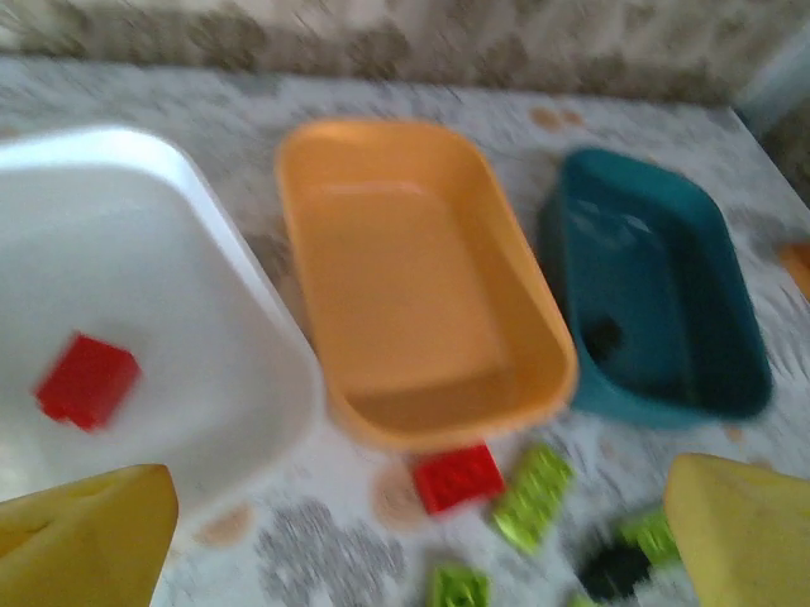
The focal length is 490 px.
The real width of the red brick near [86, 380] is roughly four centimetres.
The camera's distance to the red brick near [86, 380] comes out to twenty-six centimetres.
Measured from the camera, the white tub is thirty-four centimetres away.
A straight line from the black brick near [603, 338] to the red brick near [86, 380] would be thirty-four centimetres long.
